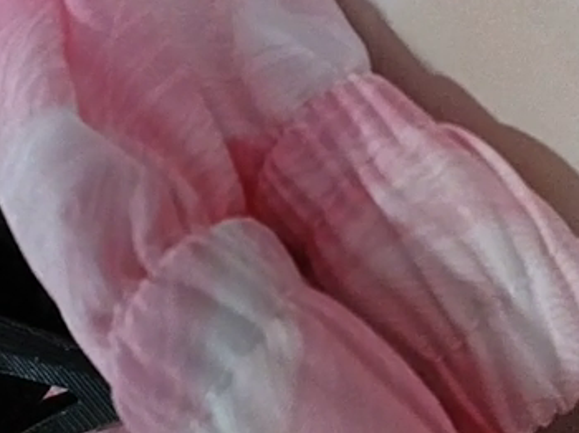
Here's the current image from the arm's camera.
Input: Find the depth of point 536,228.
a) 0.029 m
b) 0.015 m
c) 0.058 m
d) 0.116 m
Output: c
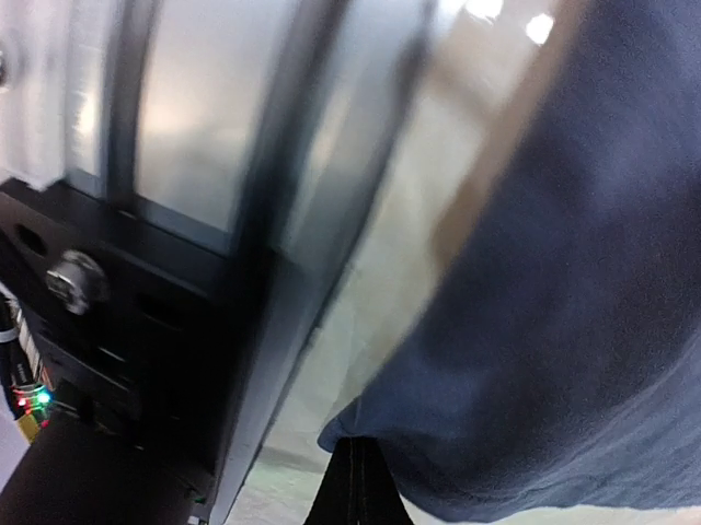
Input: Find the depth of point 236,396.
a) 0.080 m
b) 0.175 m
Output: a
